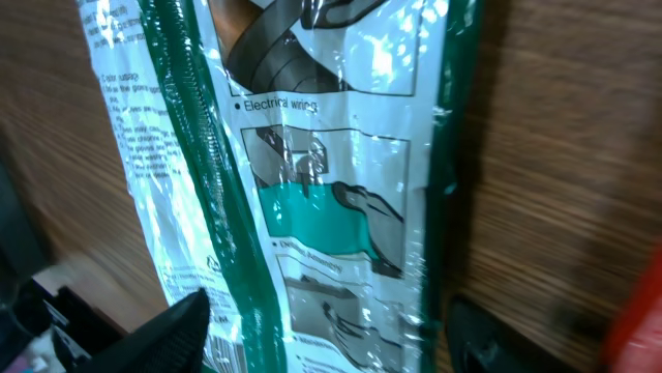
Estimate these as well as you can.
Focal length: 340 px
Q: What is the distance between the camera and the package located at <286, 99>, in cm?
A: 8.1
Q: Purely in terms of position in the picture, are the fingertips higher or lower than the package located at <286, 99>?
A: lower
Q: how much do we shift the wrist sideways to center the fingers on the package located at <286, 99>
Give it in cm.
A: left: 1.0
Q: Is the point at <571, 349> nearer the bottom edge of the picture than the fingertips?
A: yes
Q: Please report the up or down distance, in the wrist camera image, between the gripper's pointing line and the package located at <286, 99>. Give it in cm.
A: up: 5.6
